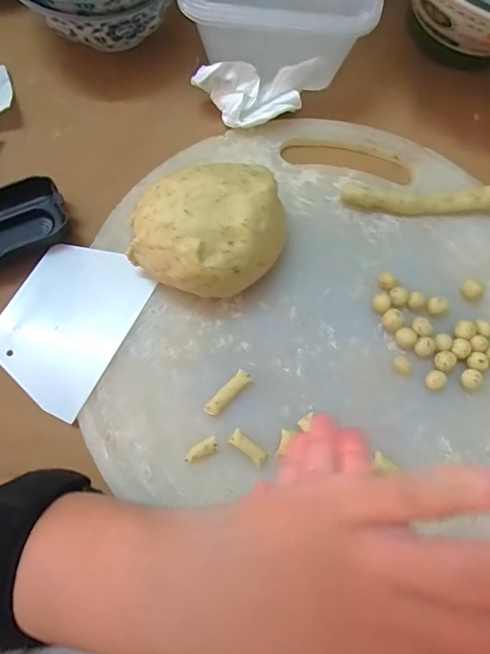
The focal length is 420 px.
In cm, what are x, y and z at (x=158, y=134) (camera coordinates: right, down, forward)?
(-7.5, -16.7, 36.5)

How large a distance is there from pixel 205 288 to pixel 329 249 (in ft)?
0.353

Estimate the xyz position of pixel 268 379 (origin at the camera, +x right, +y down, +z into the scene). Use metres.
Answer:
(0.016, 0.036, 0.286)

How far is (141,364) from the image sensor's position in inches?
11.30

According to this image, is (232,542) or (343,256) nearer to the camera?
(232,542)

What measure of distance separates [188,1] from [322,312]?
9.51 inches

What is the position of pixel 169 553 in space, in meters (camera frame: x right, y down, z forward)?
(-0.026, 0.079, 0.147)

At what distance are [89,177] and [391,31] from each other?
30.6 cm

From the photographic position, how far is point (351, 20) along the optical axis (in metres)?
0.301

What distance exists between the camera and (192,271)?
25.5 cm

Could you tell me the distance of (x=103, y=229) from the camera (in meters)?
0.318

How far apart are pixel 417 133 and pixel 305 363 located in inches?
9.10

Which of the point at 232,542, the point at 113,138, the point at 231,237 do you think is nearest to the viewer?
the point at 232,542

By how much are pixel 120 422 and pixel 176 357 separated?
56mm

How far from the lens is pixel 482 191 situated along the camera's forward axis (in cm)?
32.1

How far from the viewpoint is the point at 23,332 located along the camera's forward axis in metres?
0.286

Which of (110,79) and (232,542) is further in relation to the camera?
(110,79)

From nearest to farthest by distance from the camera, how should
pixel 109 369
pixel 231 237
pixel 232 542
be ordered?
pixel 232 542, pixel 231 237, pixel 109 369

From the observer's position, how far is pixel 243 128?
344 mm

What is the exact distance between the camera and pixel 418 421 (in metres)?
0.281

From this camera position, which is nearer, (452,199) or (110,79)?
(452,199)

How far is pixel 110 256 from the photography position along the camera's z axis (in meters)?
0.316

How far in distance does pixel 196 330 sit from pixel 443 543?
8.17 inches
